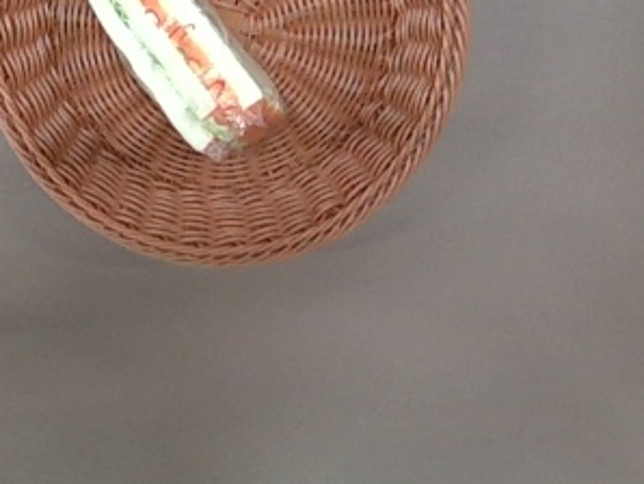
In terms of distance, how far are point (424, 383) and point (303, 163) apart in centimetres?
20.4

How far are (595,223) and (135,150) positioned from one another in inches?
13.07

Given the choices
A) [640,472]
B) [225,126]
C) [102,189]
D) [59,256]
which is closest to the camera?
[225,126]

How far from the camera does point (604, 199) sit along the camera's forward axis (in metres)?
0.621

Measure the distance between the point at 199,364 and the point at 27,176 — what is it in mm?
189

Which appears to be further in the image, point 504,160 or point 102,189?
point 504,160

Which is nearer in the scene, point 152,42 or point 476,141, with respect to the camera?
point 152,42

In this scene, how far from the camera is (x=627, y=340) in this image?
2.172ft

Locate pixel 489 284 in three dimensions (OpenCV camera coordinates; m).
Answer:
(0.121, 0.031, 0.633)

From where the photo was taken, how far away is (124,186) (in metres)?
0.547

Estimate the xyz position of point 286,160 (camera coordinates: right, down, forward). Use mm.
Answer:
(-25, -55, 568)

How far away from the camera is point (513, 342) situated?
652 millimetres

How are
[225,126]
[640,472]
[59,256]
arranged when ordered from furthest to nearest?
[640,472] → [59,256] → [225,126]

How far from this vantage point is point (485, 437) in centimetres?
67.7

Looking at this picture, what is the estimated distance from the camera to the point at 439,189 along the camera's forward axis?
23.75 inches

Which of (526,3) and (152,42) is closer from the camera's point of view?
(152,42)

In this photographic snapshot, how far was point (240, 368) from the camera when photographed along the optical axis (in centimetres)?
63.2

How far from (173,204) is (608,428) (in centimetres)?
38.8

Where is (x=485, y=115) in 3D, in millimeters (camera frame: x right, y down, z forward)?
(110, -87, 589)

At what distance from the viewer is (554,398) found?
673mm

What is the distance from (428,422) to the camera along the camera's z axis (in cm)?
66.7

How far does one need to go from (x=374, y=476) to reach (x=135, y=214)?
29.6 centimetres

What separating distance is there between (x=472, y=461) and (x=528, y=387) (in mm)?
75
